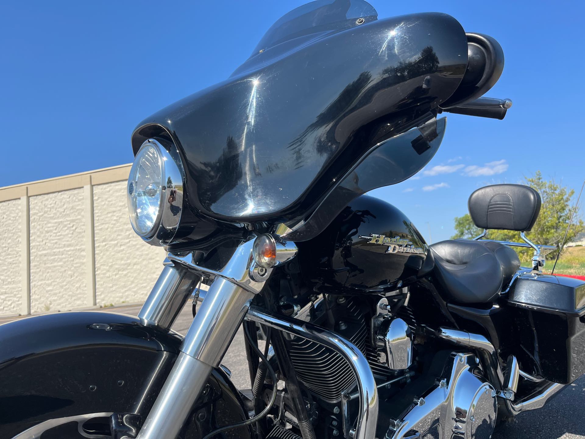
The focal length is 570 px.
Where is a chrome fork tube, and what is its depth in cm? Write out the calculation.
Position in the image: (168, 297)
Opposite edges: (149, 325), (185, 269)
Apparent size = √((185 - 149)² + (325 - 269)²) = 67 px
True size ≈ 14.4 cm
Depth = focal length × true size / apparent size = 570 × 14.4 / 67 = 122.5 cm
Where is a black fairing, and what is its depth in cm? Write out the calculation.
Position in the image: (307, 113)
Opposite edges: (186, 174), (464, 34)
Apparent size = √((464 - 186)² + (174 - 34)²) = 311 px
True size ≈ 59.5 cm
Depth = focal length × true size / apparent size = 570 × 59.5 / 311 = 109.1 cm
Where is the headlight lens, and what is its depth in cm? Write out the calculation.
Position in the image: (155, 192)
Opposite edges: (154, 244), (157, 141)
Apparent size = √((157 - 154)² + (244 - 141)²) = 103 px
True size ≈ 19.7 cm
Depth = focal length × true size / apparent size = 570 × 19.7 / 103 = 109.0 cm
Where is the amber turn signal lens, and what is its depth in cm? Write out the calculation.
Position in the image: (264, 251)
Opposite edges: (264, 233), (265, 267)
Apparent size = √((265 - 264)² + (267 - 233)²) = 34 px
True size ≈ 6.3 cm
Depth = focal length × true size / apparent size = 570 × 6.3 / 34 = 105.6 cm
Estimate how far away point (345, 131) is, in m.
1.091
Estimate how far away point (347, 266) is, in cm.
131.5
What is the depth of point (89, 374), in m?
1.027
